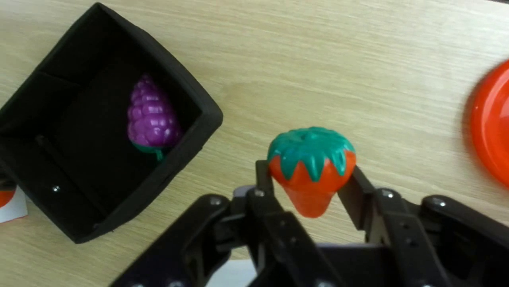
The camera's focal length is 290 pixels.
**Question:** If the robot grabbed the grape at pixel [152, 113] when it meant to grab the strawberry at pixel [312, 185], did it err to the left or right?
(A) right
(B) left
**Answer:** B

**Question:** If the image is turned a quarter turn counterclockwise, does the grape at pixel [152, 113] end up higher or lower than the strawberry at pixel [312, 185]?
(A) lower
(B) higher
**Answer:** A

**Question:** If they were exactly equal in size, which would fill less of the frame: the strawberry at pixel [312, 185] or the grape at pixel [152, 113]?
(A) the strawberry
(B) the grape
**Answer:** B

